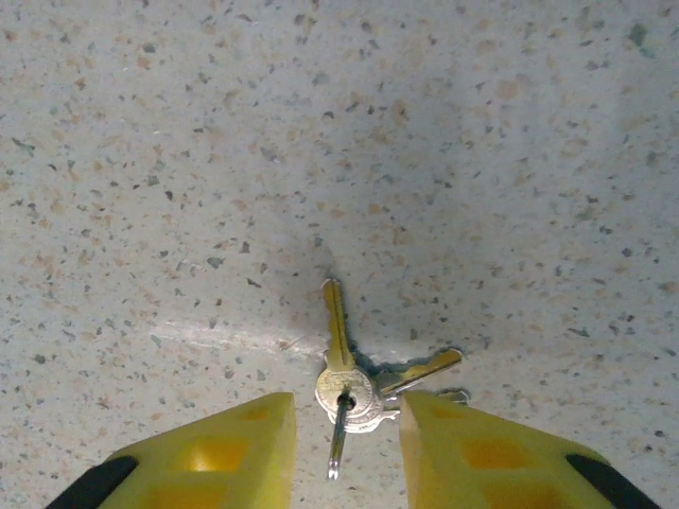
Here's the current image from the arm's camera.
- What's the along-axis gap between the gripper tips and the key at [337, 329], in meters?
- Looks like 0.025 meters.
